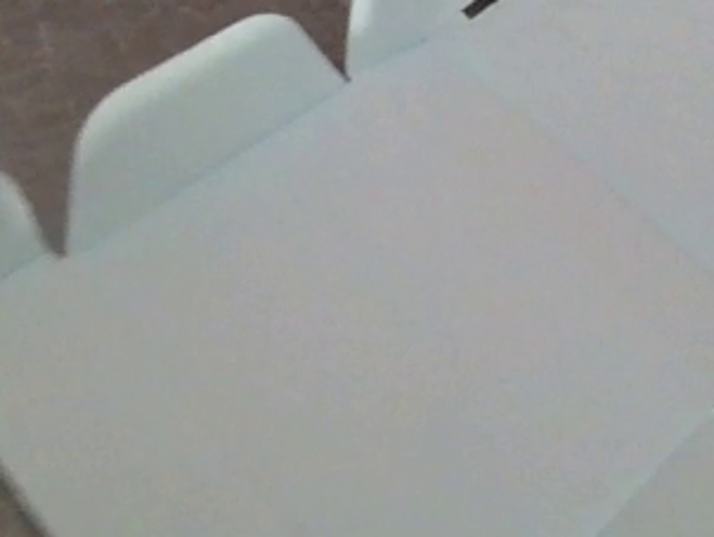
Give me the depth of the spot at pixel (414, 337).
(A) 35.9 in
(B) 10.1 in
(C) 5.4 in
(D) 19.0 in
B

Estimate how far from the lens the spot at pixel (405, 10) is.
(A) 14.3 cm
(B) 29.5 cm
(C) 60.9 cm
B

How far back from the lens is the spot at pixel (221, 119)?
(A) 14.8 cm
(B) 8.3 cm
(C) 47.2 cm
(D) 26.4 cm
D

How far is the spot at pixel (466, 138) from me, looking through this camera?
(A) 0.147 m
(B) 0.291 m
B

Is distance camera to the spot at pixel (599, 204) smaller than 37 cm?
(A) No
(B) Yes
B

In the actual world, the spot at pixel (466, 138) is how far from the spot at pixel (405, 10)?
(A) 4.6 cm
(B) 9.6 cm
A

